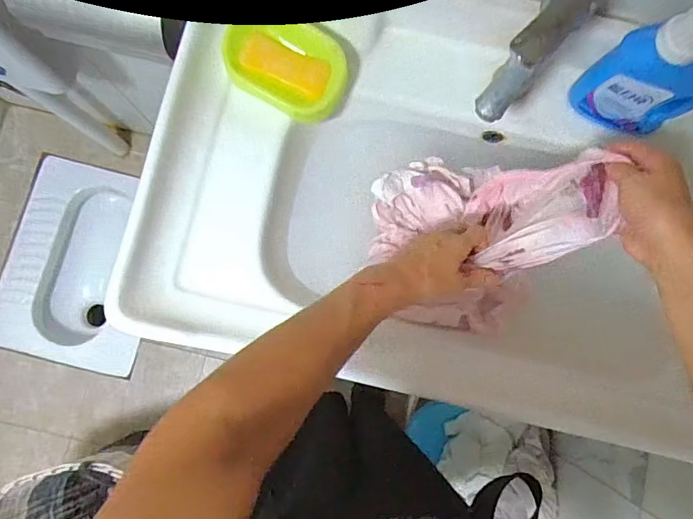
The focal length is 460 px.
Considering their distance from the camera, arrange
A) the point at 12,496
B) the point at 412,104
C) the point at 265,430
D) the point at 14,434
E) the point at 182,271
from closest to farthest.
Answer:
the point at 265,430 < the point at 182,271 < the point at 412,104 < the point at 12,496 < the point at 14,434

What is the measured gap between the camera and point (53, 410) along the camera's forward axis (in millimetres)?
1397

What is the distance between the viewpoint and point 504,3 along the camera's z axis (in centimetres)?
55.7

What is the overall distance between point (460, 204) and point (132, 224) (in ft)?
1.293

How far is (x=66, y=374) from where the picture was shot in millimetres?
1396

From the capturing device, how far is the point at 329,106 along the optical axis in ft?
1.923

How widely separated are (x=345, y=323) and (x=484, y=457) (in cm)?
94.4

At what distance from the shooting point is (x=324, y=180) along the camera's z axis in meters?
0.642

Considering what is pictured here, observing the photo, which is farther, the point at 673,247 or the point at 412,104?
the point at 412,104

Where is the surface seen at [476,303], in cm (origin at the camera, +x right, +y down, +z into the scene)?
(17.2, 5.9, 60.9)

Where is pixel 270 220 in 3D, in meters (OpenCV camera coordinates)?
(-0.096, -0.050, 0.594)

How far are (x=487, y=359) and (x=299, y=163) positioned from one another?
35.6cm

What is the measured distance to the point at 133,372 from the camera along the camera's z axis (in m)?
1.364

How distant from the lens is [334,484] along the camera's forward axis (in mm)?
617

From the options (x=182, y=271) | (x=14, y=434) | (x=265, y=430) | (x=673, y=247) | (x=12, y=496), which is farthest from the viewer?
(x=14, y=434)

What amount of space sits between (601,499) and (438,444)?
1.223 feet

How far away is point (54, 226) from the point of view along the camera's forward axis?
1.452 meters

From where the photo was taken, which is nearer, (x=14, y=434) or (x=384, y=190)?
(x=384, y=190)

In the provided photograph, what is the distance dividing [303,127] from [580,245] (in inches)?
14.20

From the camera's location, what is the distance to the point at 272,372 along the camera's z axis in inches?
12.61

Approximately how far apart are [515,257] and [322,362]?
241mm

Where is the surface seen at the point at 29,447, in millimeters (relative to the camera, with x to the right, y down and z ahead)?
(-916, 545, 1370)
